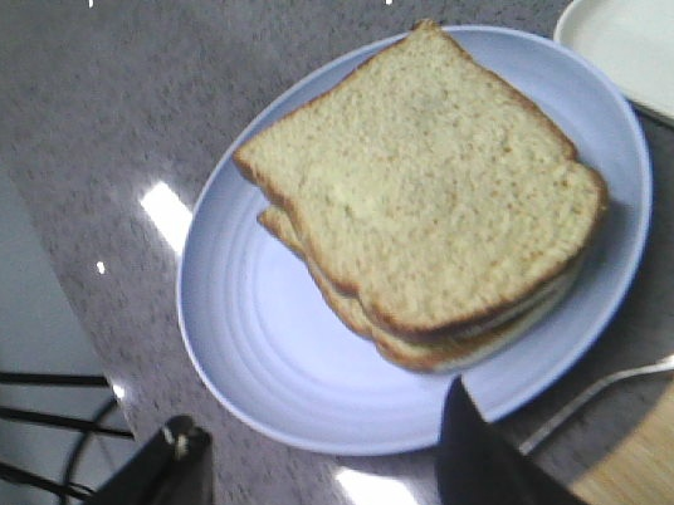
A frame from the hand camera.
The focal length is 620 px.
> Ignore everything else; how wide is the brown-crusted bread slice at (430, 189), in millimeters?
110
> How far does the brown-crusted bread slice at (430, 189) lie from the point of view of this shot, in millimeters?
249
